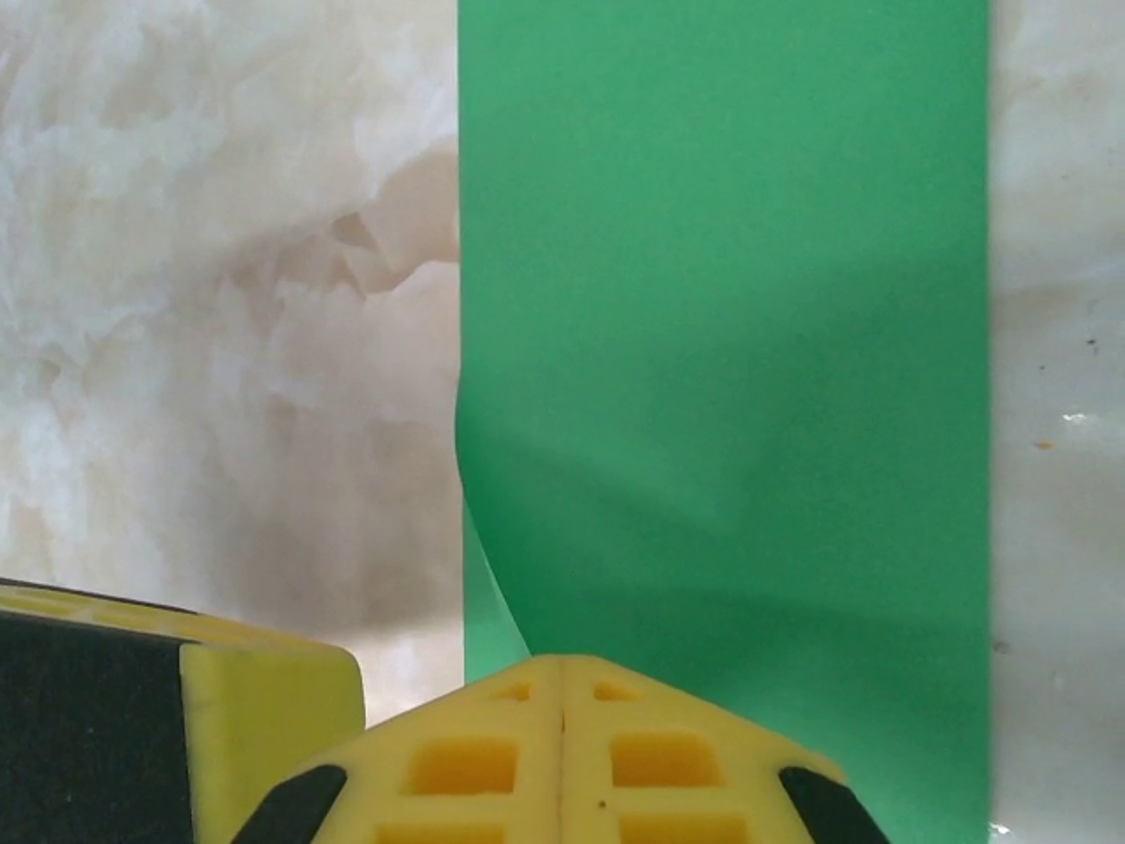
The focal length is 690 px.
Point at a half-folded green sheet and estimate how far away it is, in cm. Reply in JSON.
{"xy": [740, 317], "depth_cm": 11.8}
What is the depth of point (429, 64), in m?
0.15
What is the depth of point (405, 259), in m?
0.15
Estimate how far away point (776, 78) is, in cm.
11.5
